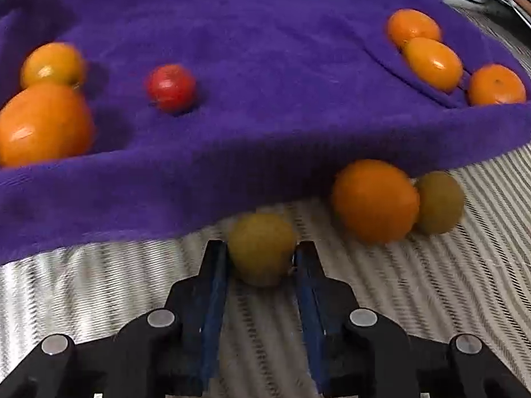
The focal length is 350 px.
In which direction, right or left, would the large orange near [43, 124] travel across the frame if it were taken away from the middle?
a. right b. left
b. left
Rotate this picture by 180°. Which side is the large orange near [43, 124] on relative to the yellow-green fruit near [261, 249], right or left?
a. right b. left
a. right
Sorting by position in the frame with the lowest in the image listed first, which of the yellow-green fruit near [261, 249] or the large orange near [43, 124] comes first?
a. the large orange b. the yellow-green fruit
b. the yellow-green fruit
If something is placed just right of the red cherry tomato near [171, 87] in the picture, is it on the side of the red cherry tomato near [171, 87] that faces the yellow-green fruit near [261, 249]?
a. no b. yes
b. yes
